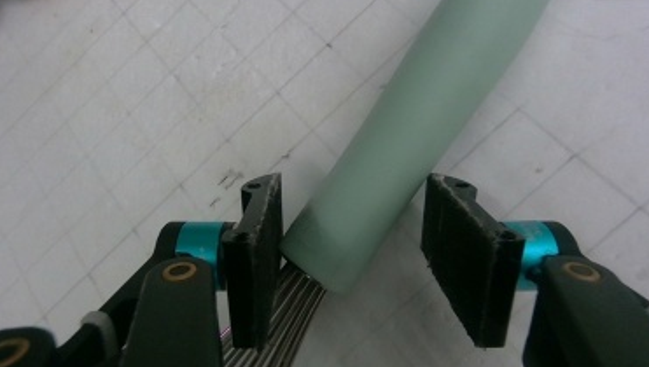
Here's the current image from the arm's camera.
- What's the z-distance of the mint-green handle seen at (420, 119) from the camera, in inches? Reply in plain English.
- Looking through the camera, the mint-green handle seen at (420, 119) is about 3.7 in away.
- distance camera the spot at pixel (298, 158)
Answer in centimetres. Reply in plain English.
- Along the camera's viewing axis, the spot at pixel (298, 158) is 12.4 cm out.
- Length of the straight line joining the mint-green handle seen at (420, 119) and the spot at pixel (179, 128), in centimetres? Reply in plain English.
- The direct distance between the mint-green handle seen at (420, 119) and the spot at pixel (179, 128) works out to 8.8 cm.
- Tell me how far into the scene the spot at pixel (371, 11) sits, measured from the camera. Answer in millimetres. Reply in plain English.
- In camera coordinates, the spot at pixel (371, 11) has a depth of 128 mm.
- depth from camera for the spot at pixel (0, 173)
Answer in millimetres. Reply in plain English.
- The z-distance from the camera to the spot at pixel (0, 173) is 156 mm.
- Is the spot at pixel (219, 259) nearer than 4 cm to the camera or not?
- No.
